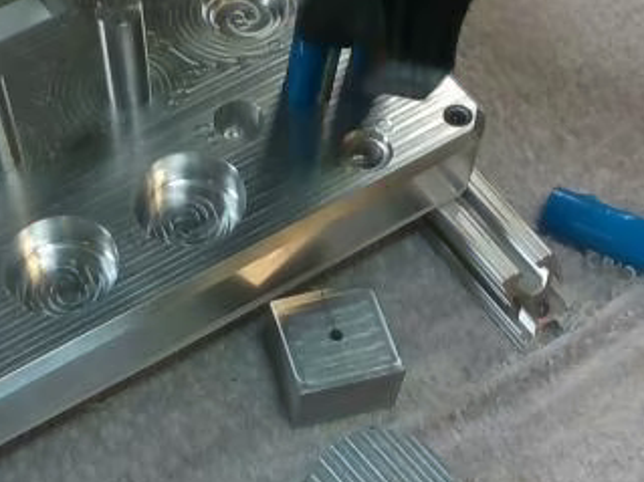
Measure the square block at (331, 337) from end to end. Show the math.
True size: about 4.5 cm
Opposite edges: (322, 291), (347, 414)
Size in the image = sqrt((347 - 322)^2 + (414 - 291)^2) = 126 px
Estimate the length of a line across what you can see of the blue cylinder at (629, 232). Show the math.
True size: about 1.8 cm
Opposite edges: (618, 260), (636, 215)
Size in the image = sqrt((636 - 618)^2 + (260 - 215)^2) = 48 px
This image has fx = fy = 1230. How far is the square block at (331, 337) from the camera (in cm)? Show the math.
Depth = focal length * true size / size in the image = 1230 * 4.5 / 126 = 43.9 cm
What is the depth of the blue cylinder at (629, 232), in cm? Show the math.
Depth = focal length * true size / size in the image = 1230 * 1.8 / 48 = 46.1 cm
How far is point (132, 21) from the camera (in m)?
0.42
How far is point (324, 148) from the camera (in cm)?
44.5
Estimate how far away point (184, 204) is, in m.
0.44
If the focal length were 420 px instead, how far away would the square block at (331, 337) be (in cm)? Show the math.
Depth = focal length * true size / size in the image = 420 * 4.5 / 126 = 15.0 cm
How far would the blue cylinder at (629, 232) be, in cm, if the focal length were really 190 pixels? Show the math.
Depth = focal length * true size / size in the image = 190 * 1.8 / 48 = 7.1 cm
